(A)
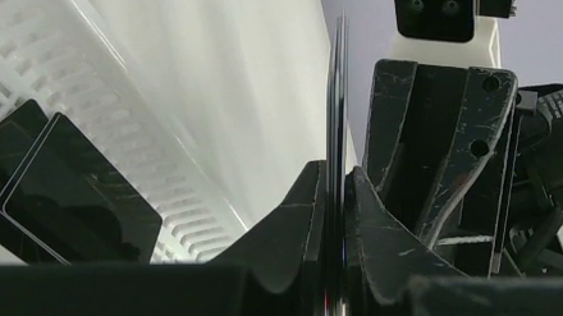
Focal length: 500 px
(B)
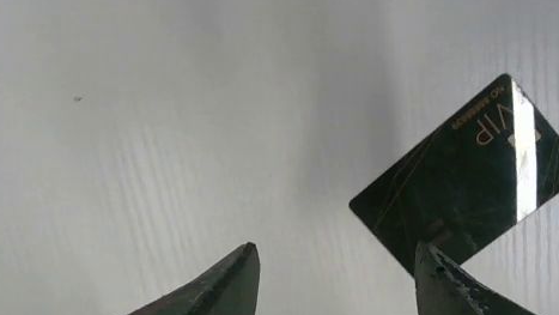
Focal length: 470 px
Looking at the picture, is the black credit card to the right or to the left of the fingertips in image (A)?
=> left
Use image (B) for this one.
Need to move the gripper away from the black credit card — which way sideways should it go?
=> left
